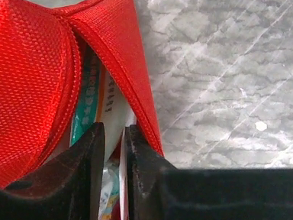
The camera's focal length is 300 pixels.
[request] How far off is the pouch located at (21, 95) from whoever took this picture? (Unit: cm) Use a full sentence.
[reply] The camera is separated from the pouch located at (21, 95) by 9.3 centimetres.
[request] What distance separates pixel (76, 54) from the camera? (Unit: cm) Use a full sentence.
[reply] The camera is separated from pixel (76, 54) by 10.0 centimetres.
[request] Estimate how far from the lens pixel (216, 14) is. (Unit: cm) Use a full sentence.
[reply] The distance between the lens and pixel (216, 14) is 19.5 centimetres.
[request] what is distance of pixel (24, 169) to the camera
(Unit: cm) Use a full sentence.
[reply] Pixel (24, 169) has a depth from the camera of 10.2 centimetres.
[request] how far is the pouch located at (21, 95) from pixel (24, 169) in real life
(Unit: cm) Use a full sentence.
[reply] Pixel (24, 169) and the pouch located at (21, 95) are 2.7 centimetres apart.
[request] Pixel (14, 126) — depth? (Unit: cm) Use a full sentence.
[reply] Pixel (14, 126) appears at a camera distance of 9.6 centimetres.
